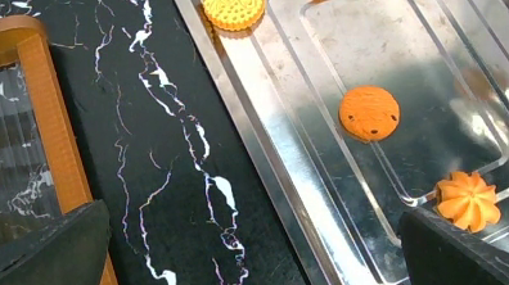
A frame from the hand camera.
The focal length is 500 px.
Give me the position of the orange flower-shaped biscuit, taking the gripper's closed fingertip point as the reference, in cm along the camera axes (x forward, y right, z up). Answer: (19.1, 14.0, -1.0)
